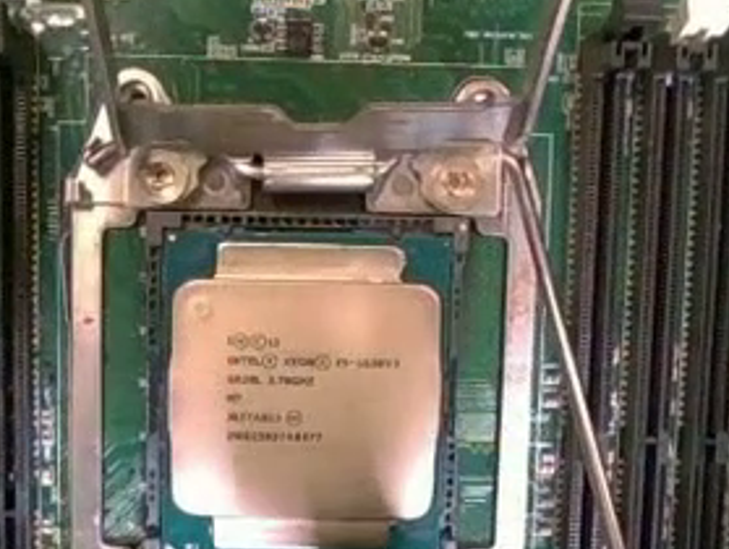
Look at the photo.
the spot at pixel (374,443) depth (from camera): 6.4 in.
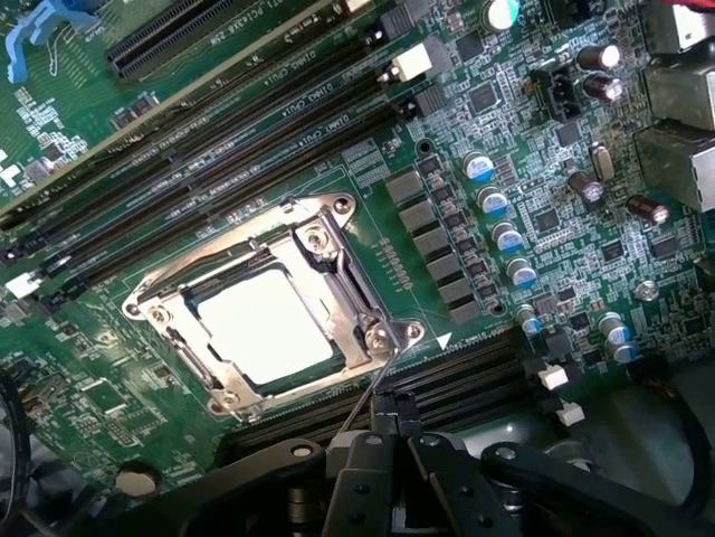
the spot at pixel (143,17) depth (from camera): 4.9 in.
